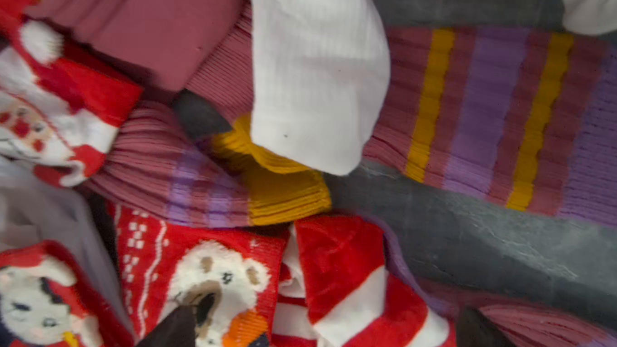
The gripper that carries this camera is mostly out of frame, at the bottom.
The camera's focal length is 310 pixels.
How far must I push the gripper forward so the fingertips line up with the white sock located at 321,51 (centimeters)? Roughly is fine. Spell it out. seven centimetres
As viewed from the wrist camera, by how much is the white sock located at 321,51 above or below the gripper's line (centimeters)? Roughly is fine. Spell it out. seven centimetres up
